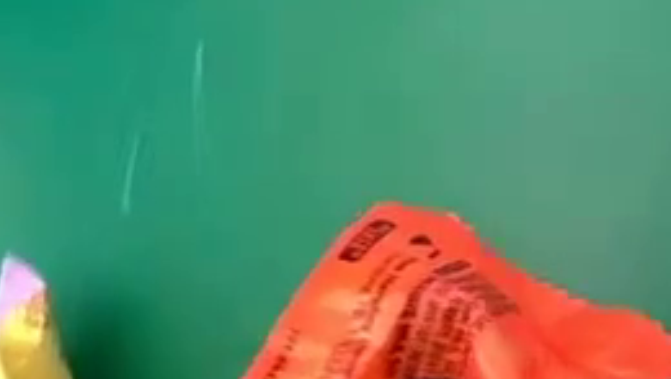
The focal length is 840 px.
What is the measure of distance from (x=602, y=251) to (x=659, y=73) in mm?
27

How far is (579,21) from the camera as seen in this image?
4.94 inches

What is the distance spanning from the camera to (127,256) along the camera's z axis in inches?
6.01

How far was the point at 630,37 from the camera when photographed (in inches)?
4.79

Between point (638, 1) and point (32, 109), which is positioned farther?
point (32, 109)

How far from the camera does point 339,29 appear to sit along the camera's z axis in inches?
5.64

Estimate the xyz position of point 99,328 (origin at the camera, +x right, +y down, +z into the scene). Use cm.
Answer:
(-4.2, 2.5, 15.2)

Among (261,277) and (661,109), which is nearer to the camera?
(661,109)

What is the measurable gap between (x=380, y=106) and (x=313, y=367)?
5.2cm

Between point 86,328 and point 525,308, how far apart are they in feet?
0.28

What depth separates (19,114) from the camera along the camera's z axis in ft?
0.56

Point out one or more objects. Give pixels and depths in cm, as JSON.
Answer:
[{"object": "orange-red packet", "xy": [442, 331], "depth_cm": 9.7}]

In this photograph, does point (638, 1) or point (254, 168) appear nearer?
point (638, 1)

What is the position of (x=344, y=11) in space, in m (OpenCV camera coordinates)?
(0.002, -0.029, 0.143)

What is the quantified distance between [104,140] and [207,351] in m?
0.05

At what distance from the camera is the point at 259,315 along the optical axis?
0.14m

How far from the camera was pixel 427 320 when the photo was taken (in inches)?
3.85

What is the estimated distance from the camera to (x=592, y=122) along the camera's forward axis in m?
0.12
